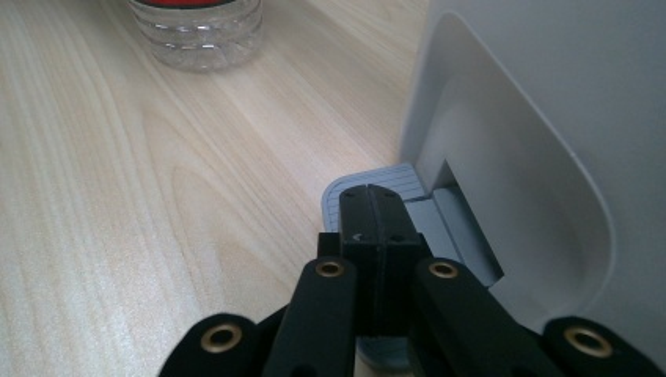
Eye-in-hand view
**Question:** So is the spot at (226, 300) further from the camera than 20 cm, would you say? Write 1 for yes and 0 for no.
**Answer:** 0

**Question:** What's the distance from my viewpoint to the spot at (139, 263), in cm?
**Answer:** 11 cm

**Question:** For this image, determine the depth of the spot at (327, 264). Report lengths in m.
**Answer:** 0.07 m

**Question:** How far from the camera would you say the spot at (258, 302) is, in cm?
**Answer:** 11 cm

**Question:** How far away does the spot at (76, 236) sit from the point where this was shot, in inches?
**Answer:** 5 in

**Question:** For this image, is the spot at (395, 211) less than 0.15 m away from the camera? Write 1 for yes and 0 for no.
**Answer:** 1

